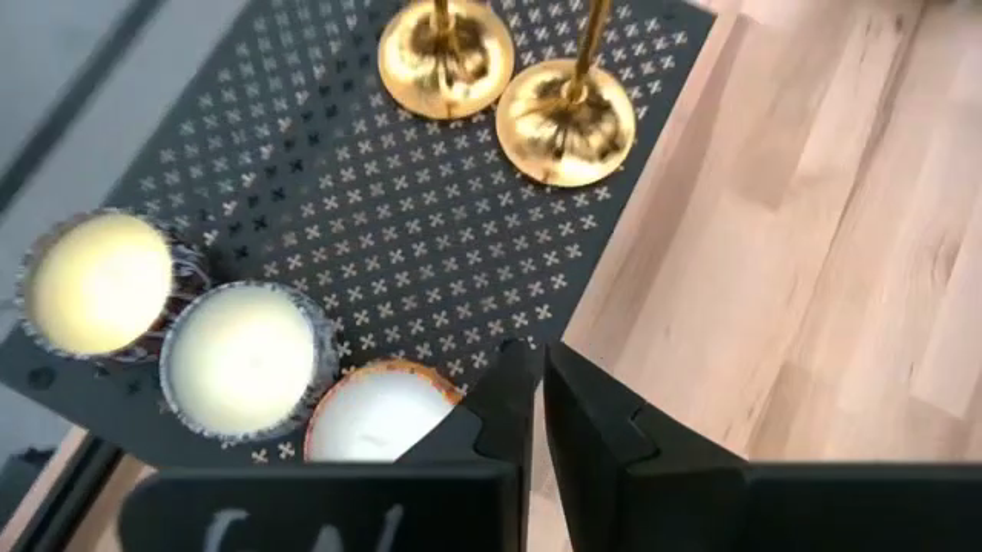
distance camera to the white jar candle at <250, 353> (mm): 186
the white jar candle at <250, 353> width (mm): 64
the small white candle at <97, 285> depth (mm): 190
